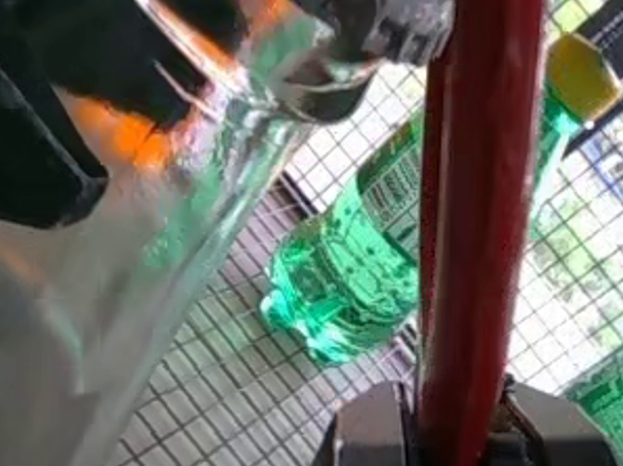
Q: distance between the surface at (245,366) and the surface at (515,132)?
26.5 centimetres.

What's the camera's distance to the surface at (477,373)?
7.0 centimetres.

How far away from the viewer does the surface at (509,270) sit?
6.8 centimetres.

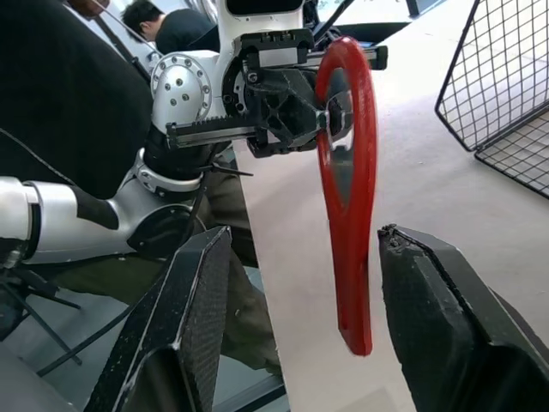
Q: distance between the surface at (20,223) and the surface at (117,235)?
7.8 centimetres.

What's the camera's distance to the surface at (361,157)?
7.9 centimetres.

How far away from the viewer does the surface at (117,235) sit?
30.8 centimetres.

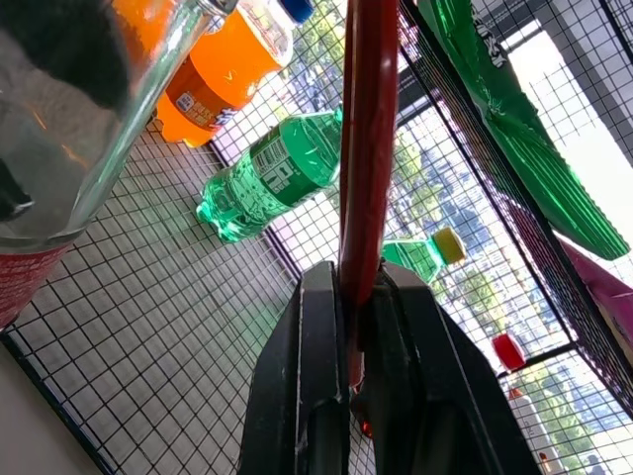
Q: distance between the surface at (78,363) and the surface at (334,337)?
16.2 centimetres.

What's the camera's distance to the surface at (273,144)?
28.3 centimetres.

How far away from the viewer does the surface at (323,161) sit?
27.7 centimetres.

